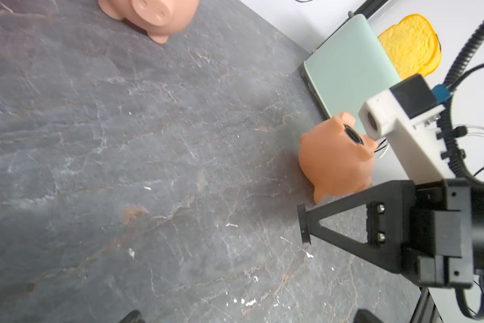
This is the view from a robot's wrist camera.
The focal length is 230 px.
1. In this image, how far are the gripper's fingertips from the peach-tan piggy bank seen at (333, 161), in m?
0.274 m
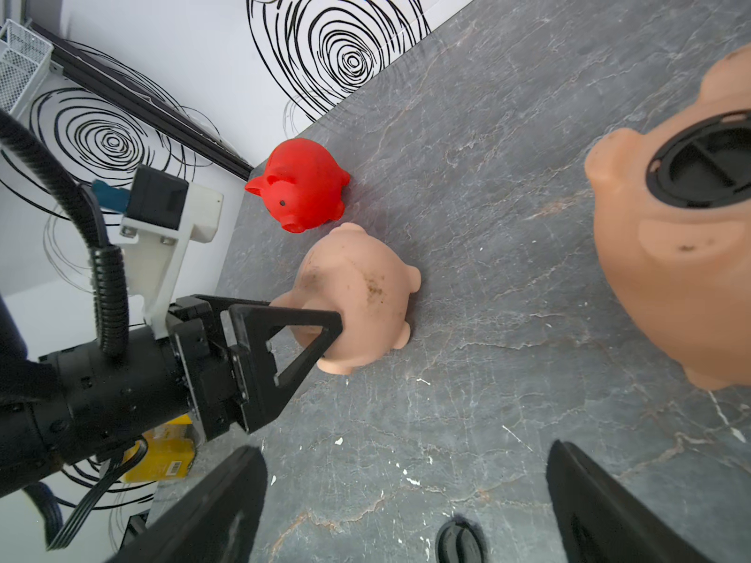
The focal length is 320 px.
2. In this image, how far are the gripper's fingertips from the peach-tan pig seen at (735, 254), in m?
0.115 m
